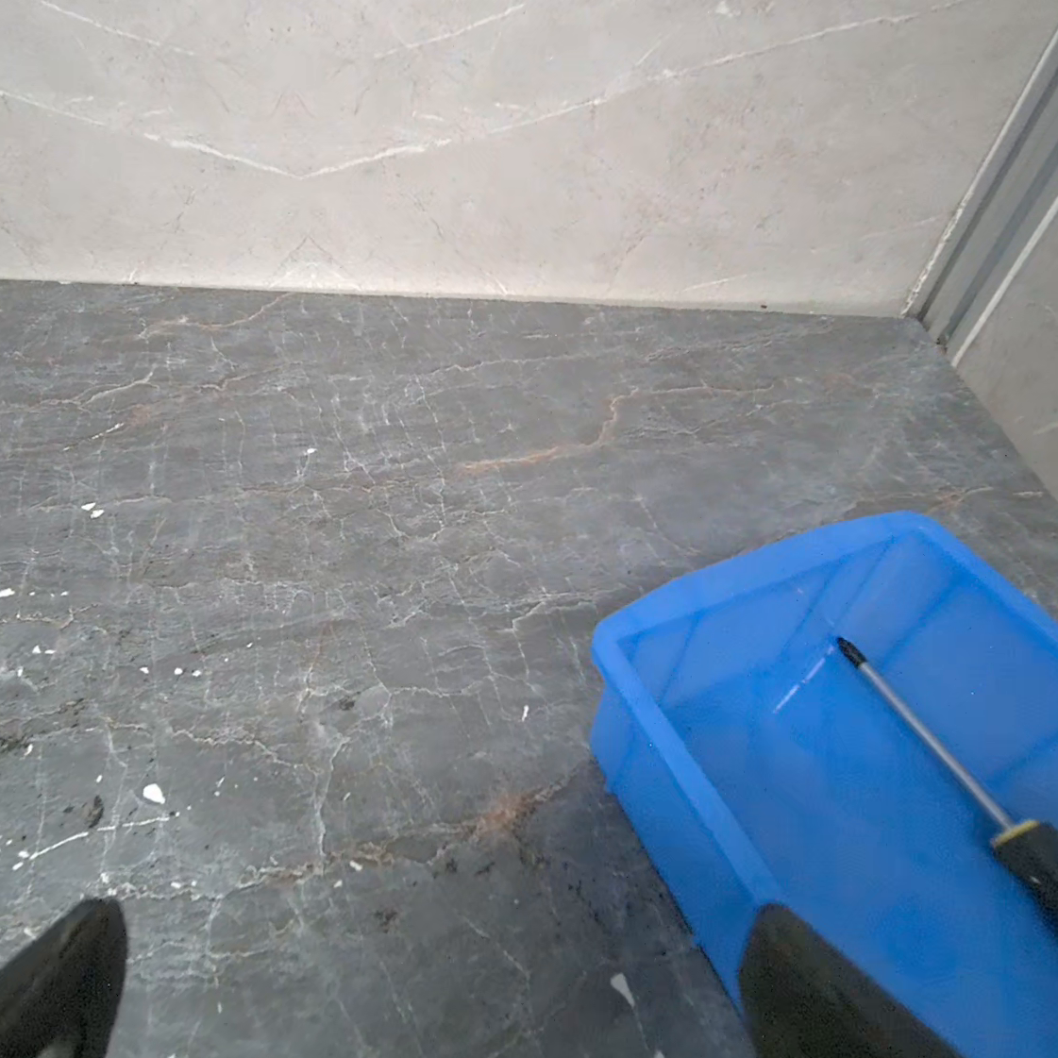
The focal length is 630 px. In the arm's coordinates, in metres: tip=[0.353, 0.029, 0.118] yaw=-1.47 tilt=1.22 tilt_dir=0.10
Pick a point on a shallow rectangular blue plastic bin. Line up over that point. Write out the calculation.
Shallow rectangular blue plastic bin: pixel (784, 796)
Where the gripper would land: (434, 1048)
Offset right in the image: about 0.120 m
Offset up in the image: about 0.064 m
Image right, in the arm's axes = (cos(yaw), sin(yaw)) = (cos(-1.47), sin(-1.47)) = (0.101, -0.995)
Image up, in the arm's axes = (-sin(yaw), cos(yaw)) = (0.995, 0.101)
Move = offset right * image right + offset up * image up = 0.120 * (0.101, -0.995) + 0.064 * (0.995, 0.101) = (0.076, -0.113) m
Target = tip + move = (0.353, 0.029) + (0.076, -0.113) = (0.429, -0.084) m
Length of the move = sqrt(0.076^2 + (-0.113)^2) = 0.136 m
Already lined up (within 0.02 m)? 0.136 >= 0.02, so no
